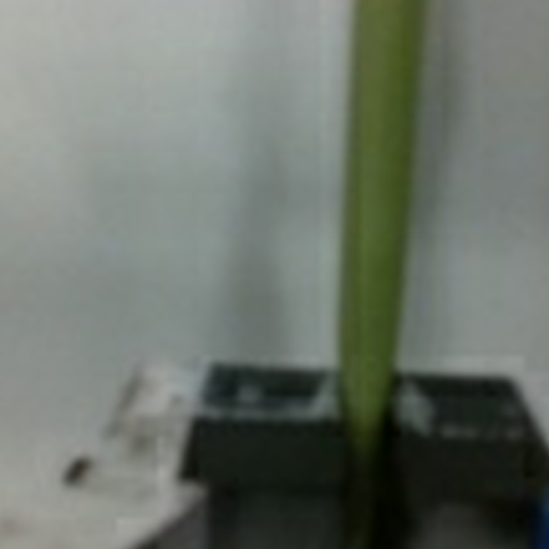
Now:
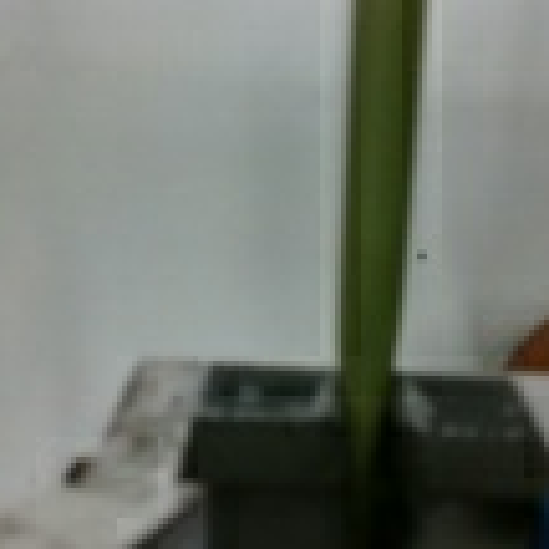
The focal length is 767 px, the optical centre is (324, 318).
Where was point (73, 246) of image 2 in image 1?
out of view
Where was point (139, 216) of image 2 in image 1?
out of view
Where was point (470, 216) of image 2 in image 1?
out of view
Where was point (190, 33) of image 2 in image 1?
out of view
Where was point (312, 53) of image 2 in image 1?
out of view
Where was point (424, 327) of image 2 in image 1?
out of view
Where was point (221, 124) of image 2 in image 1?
out of view
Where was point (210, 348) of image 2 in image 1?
out of view
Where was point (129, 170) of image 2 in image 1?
out of view
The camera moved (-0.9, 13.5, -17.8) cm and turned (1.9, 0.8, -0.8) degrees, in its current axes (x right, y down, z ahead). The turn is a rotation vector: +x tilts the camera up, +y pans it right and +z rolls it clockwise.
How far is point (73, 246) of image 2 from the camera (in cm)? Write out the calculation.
In image 1: out of view, so can't triangulate
Estimated depth ≈ 30.0 cm
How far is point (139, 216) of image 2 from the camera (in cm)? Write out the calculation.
In image 1: out of view, so can't triangulate
Estimated depth ≈ 29.6 cm
